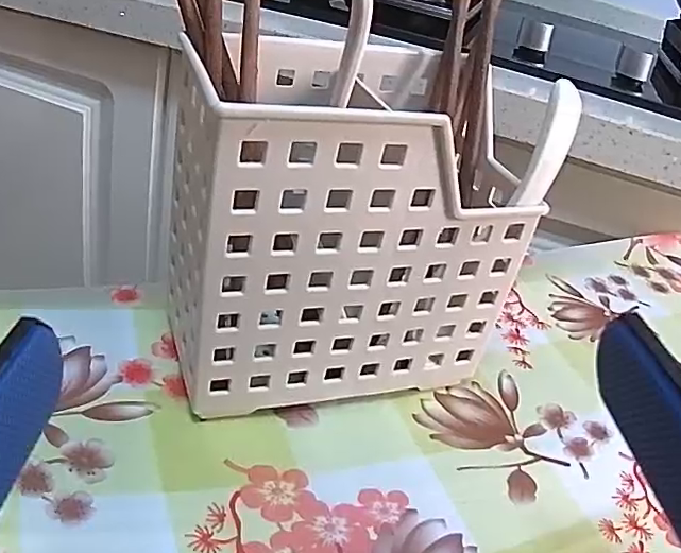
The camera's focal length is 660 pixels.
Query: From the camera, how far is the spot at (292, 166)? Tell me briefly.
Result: About 21.2 centimeters from the camera.
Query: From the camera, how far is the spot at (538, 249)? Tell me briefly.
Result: About 56.3 centimeters from the camera.
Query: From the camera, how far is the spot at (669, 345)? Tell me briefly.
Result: About 38.0 centimeters from the camera.
